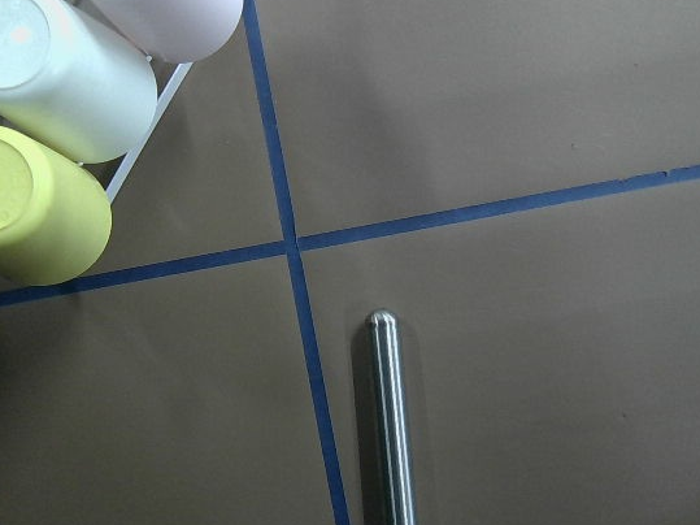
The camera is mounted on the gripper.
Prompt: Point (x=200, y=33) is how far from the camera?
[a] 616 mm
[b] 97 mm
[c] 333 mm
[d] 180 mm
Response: c

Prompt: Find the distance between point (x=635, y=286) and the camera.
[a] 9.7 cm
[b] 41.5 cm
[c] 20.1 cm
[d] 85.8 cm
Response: b

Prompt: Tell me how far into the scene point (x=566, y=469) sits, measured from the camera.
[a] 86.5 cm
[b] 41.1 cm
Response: b

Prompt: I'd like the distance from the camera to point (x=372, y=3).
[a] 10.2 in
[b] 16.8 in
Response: b

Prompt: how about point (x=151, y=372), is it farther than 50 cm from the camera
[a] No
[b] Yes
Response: a

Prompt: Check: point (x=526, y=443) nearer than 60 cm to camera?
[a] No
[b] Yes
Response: b

